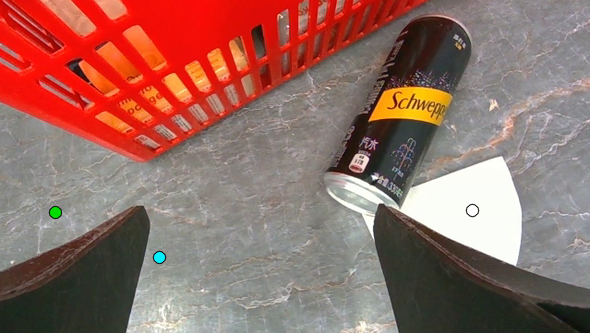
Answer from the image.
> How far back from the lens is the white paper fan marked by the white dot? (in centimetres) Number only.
30.6
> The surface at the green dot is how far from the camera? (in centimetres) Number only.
31.4
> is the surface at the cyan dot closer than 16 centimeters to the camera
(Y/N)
N
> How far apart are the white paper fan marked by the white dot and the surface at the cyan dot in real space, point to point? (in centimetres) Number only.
24.0
